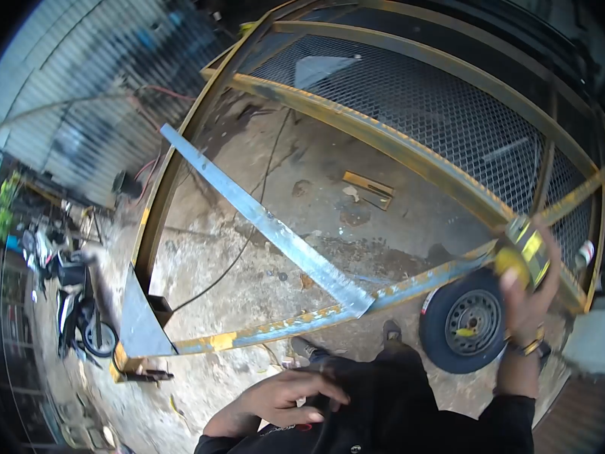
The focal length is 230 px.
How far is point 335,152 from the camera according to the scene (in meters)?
1.53

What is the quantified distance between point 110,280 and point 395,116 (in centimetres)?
293.3

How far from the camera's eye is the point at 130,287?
545 millimetres

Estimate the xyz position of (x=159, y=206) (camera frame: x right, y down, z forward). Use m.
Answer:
(-0.475, -0.071, 0.665)

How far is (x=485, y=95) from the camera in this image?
0.59 meters

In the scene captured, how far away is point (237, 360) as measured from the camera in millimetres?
1338

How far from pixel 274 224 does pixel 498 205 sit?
51.8cm

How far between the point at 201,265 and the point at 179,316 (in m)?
0.45

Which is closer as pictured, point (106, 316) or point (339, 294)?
point (339, 294)

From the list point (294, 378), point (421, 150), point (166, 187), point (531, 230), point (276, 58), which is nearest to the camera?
point (531, 230)

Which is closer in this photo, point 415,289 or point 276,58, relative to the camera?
point 415,289

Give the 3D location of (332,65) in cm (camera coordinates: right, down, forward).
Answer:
(12.2, -70.1, 82.5)

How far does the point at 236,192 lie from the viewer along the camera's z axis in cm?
42.3

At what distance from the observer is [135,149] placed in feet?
6.02

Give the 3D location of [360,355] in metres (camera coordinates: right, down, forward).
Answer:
(0.334, 0.745, 1.171)

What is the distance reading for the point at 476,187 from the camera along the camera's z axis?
0.44 meters

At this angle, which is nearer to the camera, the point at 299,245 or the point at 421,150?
the point at 299,245

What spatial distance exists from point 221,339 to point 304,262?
26.2cm

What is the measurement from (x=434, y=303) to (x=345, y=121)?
3.165ft

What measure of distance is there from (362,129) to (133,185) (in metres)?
2.33

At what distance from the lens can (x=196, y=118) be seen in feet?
2.46

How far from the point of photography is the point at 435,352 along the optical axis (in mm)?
959

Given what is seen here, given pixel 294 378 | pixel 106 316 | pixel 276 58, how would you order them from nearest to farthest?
pixel 294 378 → pixel 276 58 → pixel 106 316
